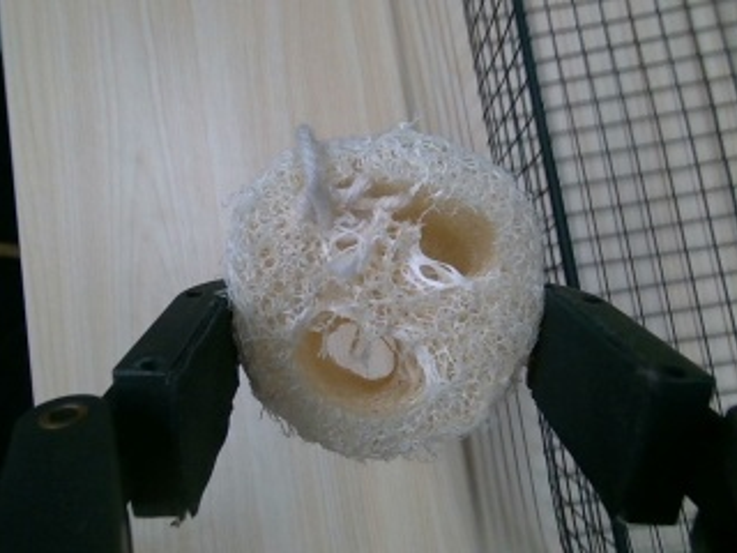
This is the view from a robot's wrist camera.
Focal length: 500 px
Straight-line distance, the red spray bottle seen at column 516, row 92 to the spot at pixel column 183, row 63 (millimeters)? I can't answer that: there isn't a red spray bottle in the photo.
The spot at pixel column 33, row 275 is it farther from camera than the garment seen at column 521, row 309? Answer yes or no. I can't spot any garment.
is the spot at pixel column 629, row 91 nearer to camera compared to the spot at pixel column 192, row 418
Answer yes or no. No.
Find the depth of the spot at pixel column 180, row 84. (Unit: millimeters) Approx. 255mm.
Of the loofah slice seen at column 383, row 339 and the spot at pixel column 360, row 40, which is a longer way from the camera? The spot at pixel column 360, row 40.
